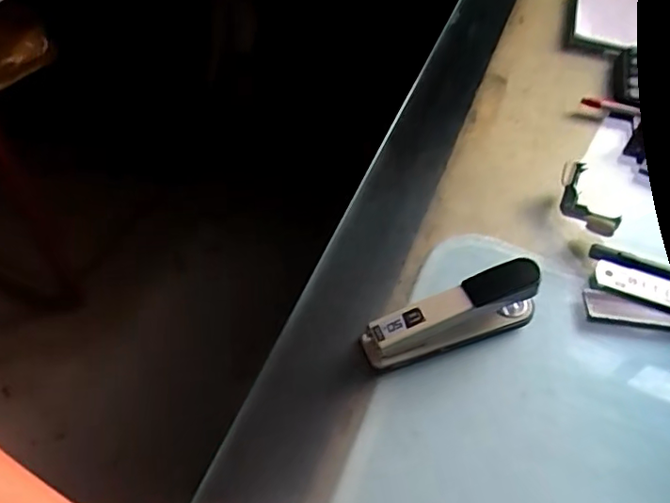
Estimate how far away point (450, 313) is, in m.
0.458
